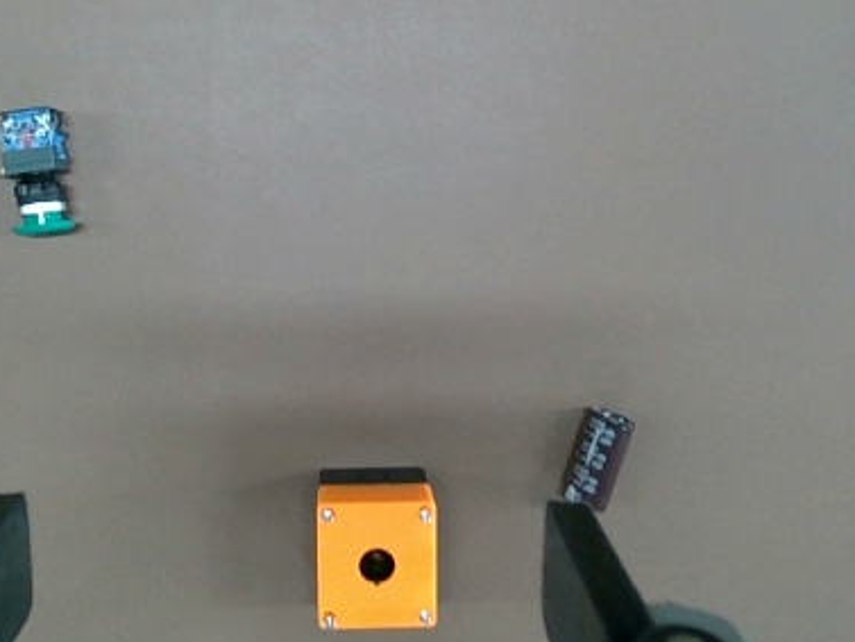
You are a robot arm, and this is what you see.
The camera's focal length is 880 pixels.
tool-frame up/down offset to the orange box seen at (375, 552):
20.1 centimeters down
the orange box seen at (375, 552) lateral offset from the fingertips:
2.8 centimeters right
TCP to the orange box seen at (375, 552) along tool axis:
36.0 centimeters
